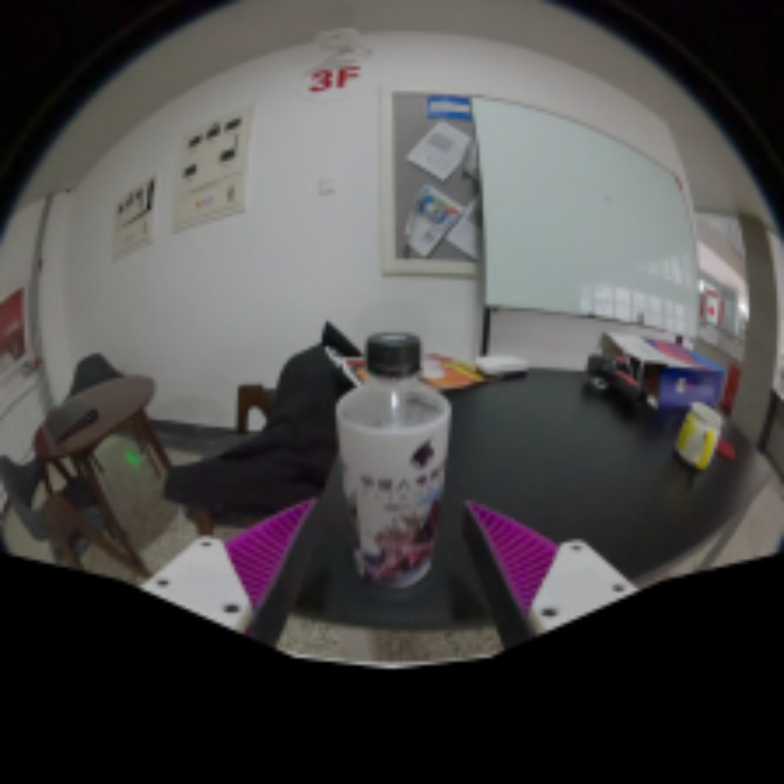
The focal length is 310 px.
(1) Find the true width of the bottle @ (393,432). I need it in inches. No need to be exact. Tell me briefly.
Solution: Measured across, the bottle @ (393,432) comes to 2 in.
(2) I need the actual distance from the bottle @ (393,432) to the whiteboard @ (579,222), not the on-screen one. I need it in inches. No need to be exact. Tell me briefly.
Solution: The vector from the bottle @ (393,432) to the whiteboard @ (579,222) has a length of 45 in.
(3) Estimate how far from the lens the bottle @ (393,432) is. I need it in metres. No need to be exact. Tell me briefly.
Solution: Seen from the camera, the bottle @ (393,432) lies at a depth of 0.15 m.
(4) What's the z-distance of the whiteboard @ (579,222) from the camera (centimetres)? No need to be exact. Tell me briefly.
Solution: From where the picture was taken, the whiteboard @ (579,222) is about 82 cm away.
